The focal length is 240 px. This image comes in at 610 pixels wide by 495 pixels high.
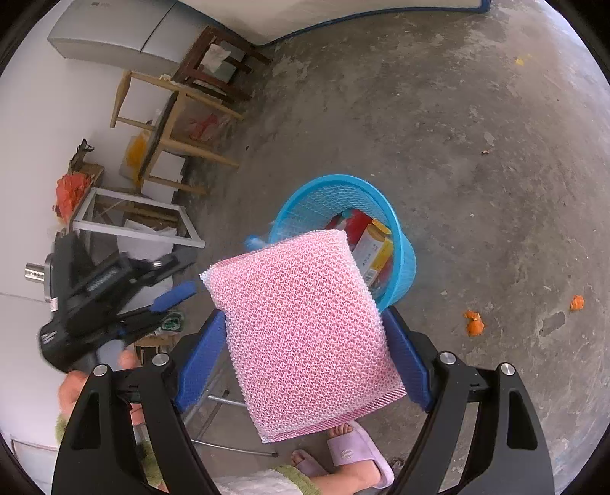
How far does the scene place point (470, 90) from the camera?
32.8 centimetres

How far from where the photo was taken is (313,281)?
116 mm

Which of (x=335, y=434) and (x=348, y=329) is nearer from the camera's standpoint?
(x=348, y=329)

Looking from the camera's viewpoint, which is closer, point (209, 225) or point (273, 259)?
point (273, 259)

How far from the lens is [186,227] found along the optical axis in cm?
126.2

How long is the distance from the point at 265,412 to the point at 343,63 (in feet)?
3.00

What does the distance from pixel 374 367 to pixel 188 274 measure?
1365mm

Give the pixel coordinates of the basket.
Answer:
[403, 266]

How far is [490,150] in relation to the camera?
31.2 centimetres

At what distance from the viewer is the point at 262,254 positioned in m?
0.12

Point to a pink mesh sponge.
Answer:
(305, 327)

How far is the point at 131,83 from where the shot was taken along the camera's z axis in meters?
1.24

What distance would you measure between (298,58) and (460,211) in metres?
0.97

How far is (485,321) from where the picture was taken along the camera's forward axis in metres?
0.30

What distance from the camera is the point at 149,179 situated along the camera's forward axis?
3.207 ft

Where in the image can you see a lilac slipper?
(354, 453)

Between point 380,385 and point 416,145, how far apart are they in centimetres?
49.6

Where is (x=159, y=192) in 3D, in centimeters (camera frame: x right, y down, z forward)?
(-105.6, -44.7, 150.0)

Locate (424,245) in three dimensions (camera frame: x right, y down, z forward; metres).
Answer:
(0.234, -0.012, 0.402)

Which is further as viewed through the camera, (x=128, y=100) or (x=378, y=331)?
(x=128, y=100)
